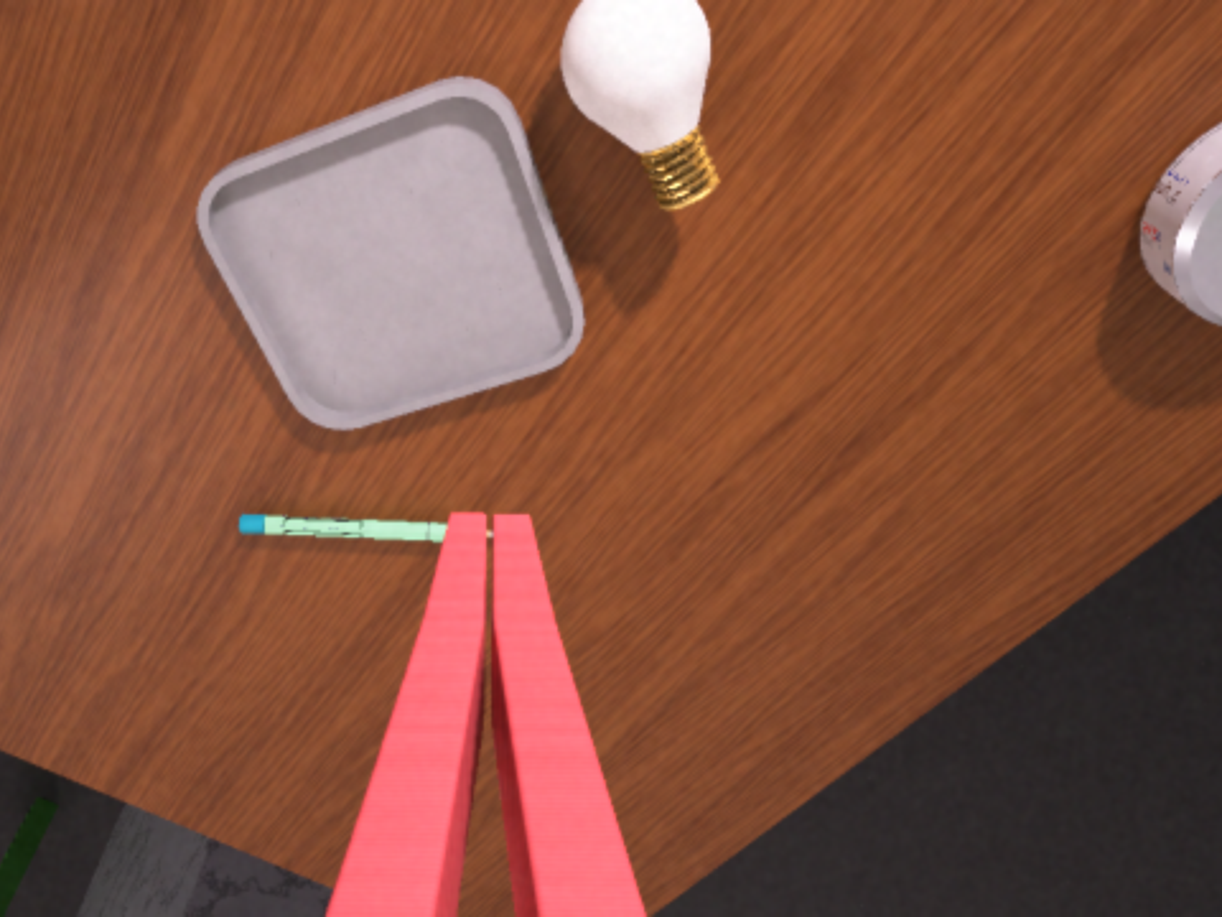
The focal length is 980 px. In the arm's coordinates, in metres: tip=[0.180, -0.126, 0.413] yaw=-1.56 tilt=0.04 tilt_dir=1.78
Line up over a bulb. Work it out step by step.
Bulb: pixel (645, 87)
Spot straight below the gripper: (530, 36)
Gap right in the picture ≈ 0.042 m
Gap up in the picture ≈ -0.006 m
Picture right, in the arm's axes = (cos(yaw), sin(yaw)) = (cos(-1.56), sin(-1.56)) = (0.011, -1.000)
Picture up, in the arm's axes = (-sin(yaw), cos(yaw)) = (1.000, 0.011)
Move = gap right × picture right + gap up × picture up = 0.042 × (0.011, -1.000) + (-0.006) × (1.000, 0.011) = (-0.006, -0.042) m
New position = tip + move = (0.180, -0.126) + (-0.006, -0.042) = (0.174, -0.168) m
Distance to move = √((-0.006)² + (-0.042)²) = 0.042 m
Already lined up (within 0.02 m)? 0.042 ≥ 0.02, so no
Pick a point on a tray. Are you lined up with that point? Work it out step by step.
Tray: pixel (395, 255)
Spot straight below the gripper: (530, 36)
Gap right in the picture ≈ -0.057 m
Gap up in the picture ≈ -0.091 m
Picture right, in the arm's axes = (cos(yaw), sin(yaw)) = (cos(-1.56), sin(-1.56)) = (0.011, -1.000)
Picture up, in the arm's axes = (-sin(yaw), cos(yaw)) = (1.000, 0.011)
Move = gap right × picture right + gap up × picture up = -0.057 × (0.011, -1.000) + (-0.091) × (1.000, 0.011) = (-0.092, 0.056) m
New position = tip + move = (0.180, -0.126) + (-0.092, 0.056) = (0.088, -0.070) m
Distance to move = √((-0.092)² + 0.056²) = 0.108 m
Lined up (within 0.02 m)? 0.108 ≥ 0.02, so no
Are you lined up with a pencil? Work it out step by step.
Pencil: pixel (344, 528)
Spot straight below the gripper: (530, 36)
Gap right in the picture ≈ -0.091 m
Gap up in the picture ≈ -0.243 m
Picture right, in the arm's axes = (cos(yaw), sin(yaw)) = (cos(-1.56), sin(-1.56)) = (0.011, -1.000)
Picture up, in the arm's axes = (-sin(yaw), cos(yaw)) = (1.000, 0.011)
Move = gap right × picture right + gap up × picture up = -0.091 × (0.011, -1.000) + (-0.243) × (1.000, 0.011) = (-0.244, 0.088) m
New position = tip + move = (0.180, -0.126) + (-0.244, 0.088) = (-0.064, -0.038) m
Distance to move = √((-0.244)² + 0.088²) = 0.259 m
Lined up (within 0.02 m)? 0.259 ≥ 0.02, so no
